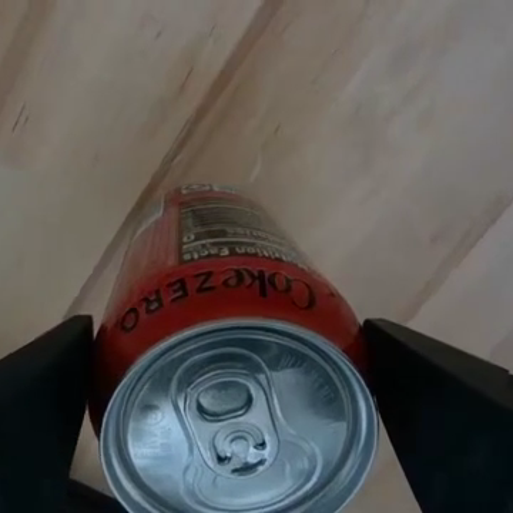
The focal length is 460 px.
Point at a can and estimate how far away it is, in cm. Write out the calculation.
Position in the image: (232, 415)
Edges: (94, 348), (364, 348)
Apparent span = 364 - 94 = 270 px
Real span ≈ 5.5 cm
Depth = focal length × real span / apparent span = 460 × 5.5 / 270 = 9.4 cm
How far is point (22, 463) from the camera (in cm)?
6.7
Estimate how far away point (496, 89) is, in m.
0.176
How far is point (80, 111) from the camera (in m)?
0.178
